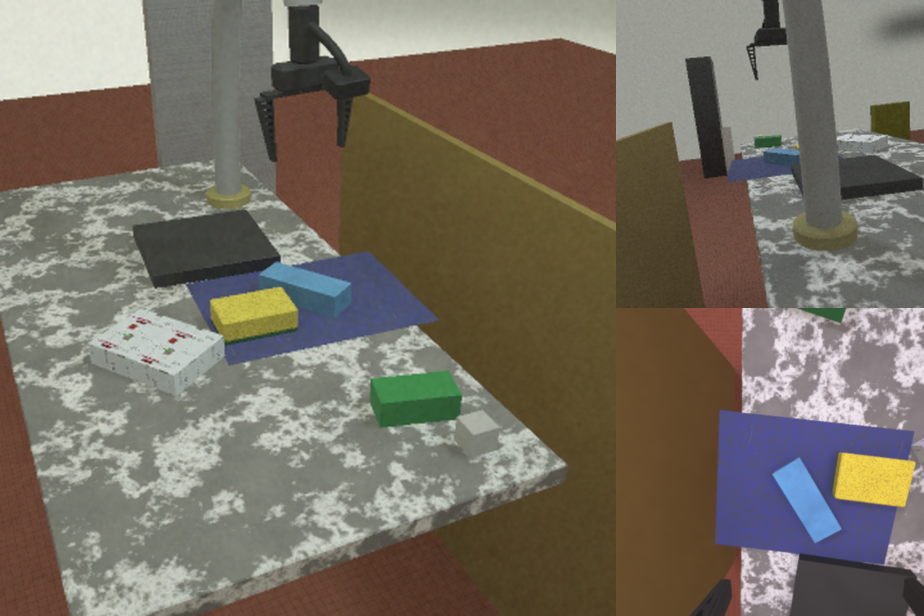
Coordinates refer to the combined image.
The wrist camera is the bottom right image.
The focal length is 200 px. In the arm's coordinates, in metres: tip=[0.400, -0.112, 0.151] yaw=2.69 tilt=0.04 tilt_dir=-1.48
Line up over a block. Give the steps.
Block: at (806, 499)
Going straight down, the gripper lands at: (806, 498)
Gap right in the picture ~ 0.000 m
Gap up in the picture ~ -0.001 m
Picture right, in the arm's axes = (cos(yaw), sin(yaw)) = (cos(2.69), sin(2.69)) = (-0.900, 0.436)
Picture up, in the arm's axes = (-sin(yaw), cos(yaw)) = (-0.436, -0.900)
Move = gap right * picture right + gap up * picture up = 0.000 * (-0.900, 0.436) + (-0.001) * (-0.436, -0.900) = (0.000, 0.001) m
Goal = tip + move = (0.400, -0.112) + (0.000, 0.001) = (0.400, -0.111) m
Distance to move = sqrt(0.000**2 + 0.001**2) = 0.001 m
Lined up to begin with (within 0.02 m)? 0.001 < 0.02, so yes
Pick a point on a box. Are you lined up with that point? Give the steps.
Box: at (847, 610)
Going straight down, the gripper lands at: (806, 498)
Gap right in the picture ~ 0.076 m
Gap up in the picture ~ -0.224 m
Picture right, in the arm's axes = (cos(yaw), sin(yaw)) = (cos(2.69), sin(2.69)) = (-0.900, 0.436)
Picture up, in the arm's axes = (-sin(yaw), cos(yaw)) = (-0.436, -0.900)
Move = gap right * picture right + gap up * picture up = 0.076 * (-0.900, 0.436) + (-0.224) * (-0.436, -0.900) = (0.029, 0.235) m
Goal = tip + move = (0.400, -0.112) + (0.029, 0.235) = (0.429, 0.123) m
Distance to move = sqrt(0.029**2 + 0.235**2) = 0.237 m
Lined up (within 0.02 m)? 0.237 >= 0.02, so no
